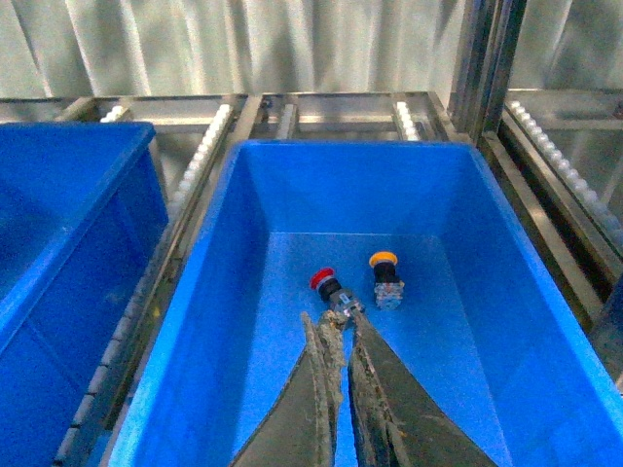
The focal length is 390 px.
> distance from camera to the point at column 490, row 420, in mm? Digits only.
412
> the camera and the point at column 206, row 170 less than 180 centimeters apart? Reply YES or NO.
YES.
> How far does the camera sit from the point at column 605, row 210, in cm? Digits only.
70.3
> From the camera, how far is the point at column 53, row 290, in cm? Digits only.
38.3
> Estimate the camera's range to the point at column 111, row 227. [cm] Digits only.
49.5
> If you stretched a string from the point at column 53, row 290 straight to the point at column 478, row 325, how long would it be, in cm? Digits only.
48.2
